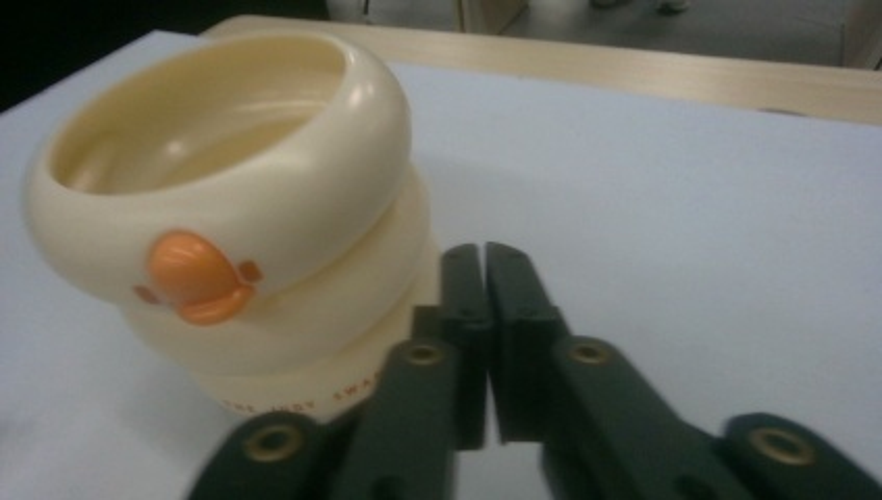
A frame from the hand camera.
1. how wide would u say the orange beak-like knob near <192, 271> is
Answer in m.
It measures about 0.022 m.
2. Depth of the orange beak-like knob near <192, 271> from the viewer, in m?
I'd say 0.091 m.
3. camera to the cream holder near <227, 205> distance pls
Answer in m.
It's 0.093 m away.
